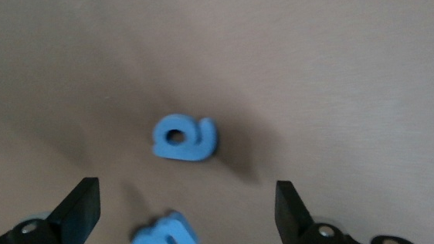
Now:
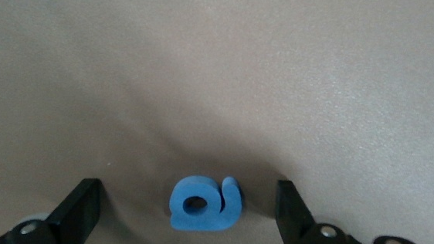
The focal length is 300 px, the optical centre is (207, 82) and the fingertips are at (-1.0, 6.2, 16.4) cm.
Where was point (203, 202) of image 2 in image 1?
[182, 135]
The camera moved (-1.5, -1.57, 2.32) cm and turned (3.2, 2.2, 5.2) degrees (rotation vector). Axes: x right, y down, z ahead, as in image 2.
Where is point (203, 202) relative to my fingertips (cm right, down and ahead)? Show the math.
Match in image 1: (182, 135)
Lens distortion: small
Without the rotation = (182, 135) rotated by (-3.2, -2.2, -5.2) degrees = (176, 155)
Disparity in y = 155 - 202 = -47 px
Pixels from centre = 155 - 82 = 73 px
Depth = (focal length * move down - pixels from centre * move ahead) / disparity = (300 * (-1.57) - 73 * 2.32) / (-47) = (-471 - 169.36) / (-47) = -640.36 / (-47) = 13.6 cm
Right of the camera = (x - centre x) * depth / focal length = (203 - 207) * 13.6 / 300 = -0.2 cm
Down from the camera = (y - centre y) * depth / focal length = (202 - 82) * 13.6 / 300 = 5.4 cm
Offset = (right, down, depth) - fingertips = (-0.2, 5.4, 13.6) - (-1.0, 6.2, 16.4) = (0.8, -0.8, -2.8) cm
Between the fingers? maybe
